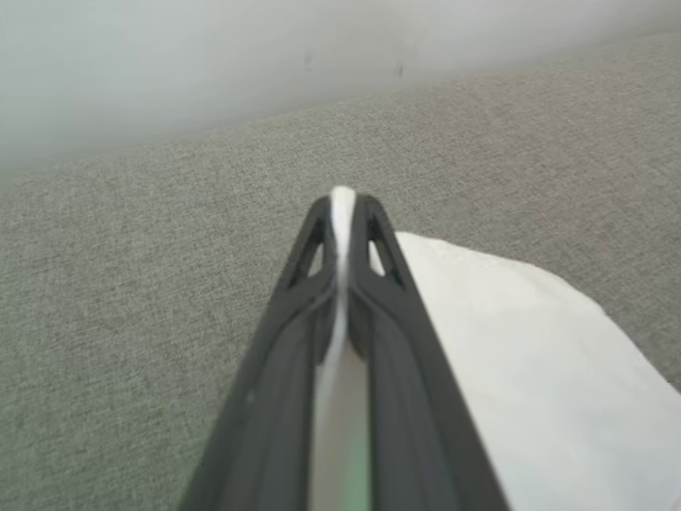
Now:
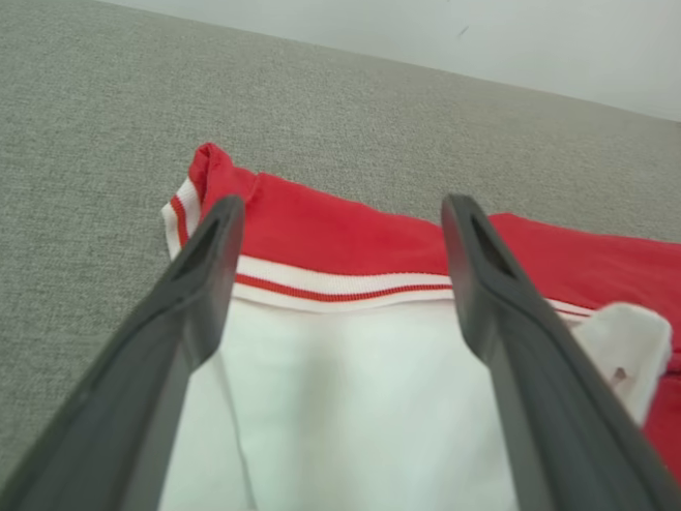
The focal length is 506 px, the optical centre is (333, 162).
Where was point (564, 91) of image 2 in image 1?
[587, 2]
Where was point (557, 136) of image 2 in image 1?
out of view
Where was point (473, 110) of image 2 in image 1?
[632, 247]
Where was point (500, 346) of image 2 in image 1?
on the gripper
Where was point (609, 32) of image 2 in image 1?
out of view
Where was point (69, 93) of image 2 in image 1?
out of view
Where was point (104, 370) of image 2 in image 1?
on the gripper
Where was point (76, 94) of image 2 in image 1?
out of view
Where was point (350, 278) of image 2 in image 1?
out of view
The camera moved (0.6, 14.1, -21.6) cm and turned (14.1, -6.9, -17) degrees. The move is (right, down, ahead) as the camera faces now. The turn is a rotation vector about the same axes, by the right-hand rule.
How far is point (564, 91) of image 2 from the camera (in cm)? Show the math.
In image 1: (587, 2)
Lens distortion: small
Without the rotation = (587, 2) rotated by (-14.1, 6.9, 17) degrees = (679, 216)
Parallax in y = 216 - 91 = 125 px
Pixels from centre = 216 - 162 = 54 px
Depth = (focal length * move down - pixels from centre * move ahead) / parallax = (506 * 14.1 - 54 * (-21.6)) / 125 = (7134.6 - (-1166.4)) / 125 = 8301 / 125 = 66.4 cm
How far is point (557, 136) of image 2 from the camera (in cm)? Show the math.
In image 1: out of view, so can't triangulate
Depth ≈ 36.4 cm
